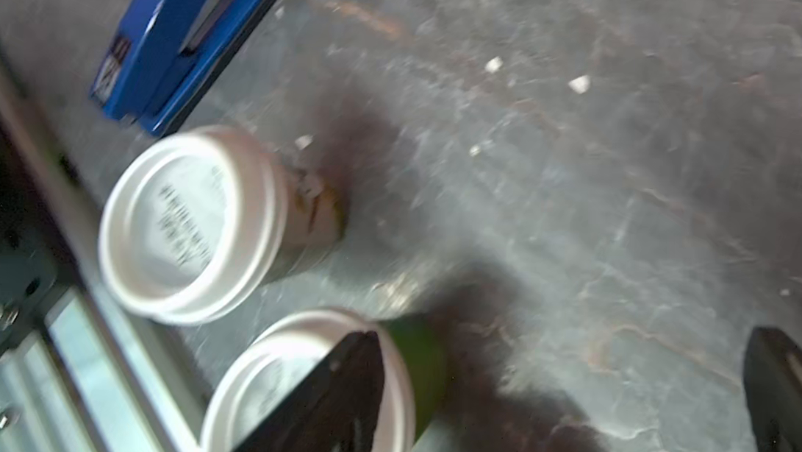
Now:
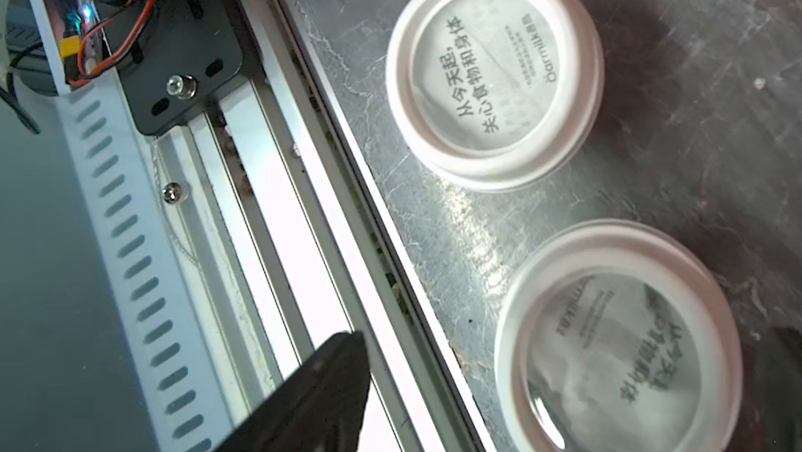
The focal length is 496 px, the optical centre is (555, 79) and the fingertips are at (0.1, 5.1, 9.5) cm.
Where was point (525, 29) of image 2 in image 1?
[217, 177]
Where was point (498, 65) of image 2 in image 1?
[207, 213]
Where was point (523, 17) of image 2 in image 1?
[211, 169]
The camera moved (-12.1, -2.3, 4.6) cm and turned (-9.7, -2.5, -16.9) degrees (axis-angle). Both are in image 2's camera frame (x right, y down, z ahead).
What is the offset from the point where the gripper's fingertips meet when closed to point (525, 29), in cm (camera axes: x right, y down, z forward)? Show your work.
In image 1: (217, 177)
Lens distortion: small
With the camera's turn undone = (217, 177) rotated by (9.7, 2.5, 16.9) degrees = (247, -4)
Disparity in x = 247 − 525 = -278 px
Pixels from centre = 247 − 555 = -308 px
Depth = (focal length × move right − pixels from centre × move ahead) ÷ disparity = (496 × (-12.1) − (-308) × 4.6) ÷ (-278) = (-6001.6 − (-1416.8)) ÷ (-278) = -4584.8 ÷ (-278) = 16.5 cm
Right of the camera = (x − centre x) × depth ÷ focal length = (525 − 555) × 16.5 ÷ 496 = -1.0 cm
Down from the camera = (y − centre y) × depth ÷ focal length = (29 − 79) × 16.5 ÷ 496 = -1.7 cm
Offset = (right, down, depth) − fingertips = (-1.0, -1.7, 16.5) − (0.1, 5.1, 9.5) = (-1.1, -6.8, 7.0) cm
Between the fingers? no
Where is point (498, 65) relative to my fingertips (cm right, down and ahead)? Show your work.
In image 1: (207, 213)
Lens distortion: small
With the camera's turn undone = (207, 213) rotated by (9.7, 2.5, 16.9) degrees = (232, 27)
Disparity in x = 232 − 498 = -266 px
Pixels from centre = 232 − 555 = -323 px
Depth = (focal length × move right − pixels from centre × move ahead) ÷ disparity = (496 × (-12.1) − (-323) × 4.6) ÷ (-266) = (-6001.6 − (-1485.8)) ÷ (-266) = -4515.8 ÷ (-266) = 17.0 cm
Right of the camera = (x − centre x) × depth ÷ focal length = (498 − 555) × 17.0 ÷ 496 = -2.0 cm
Down from the camera = (y − centre y) × depth ÷ focal length = (65 − 79) × 17.0 ÷ 496 = -0.5 cm
Offset = (right, down, depth) − fingertips = (-2.0, -0.5, 17.0) − (0.1, 5.1, 9.5) = (-2.1, -5.6, 7.5) cm
Between the fingers? no
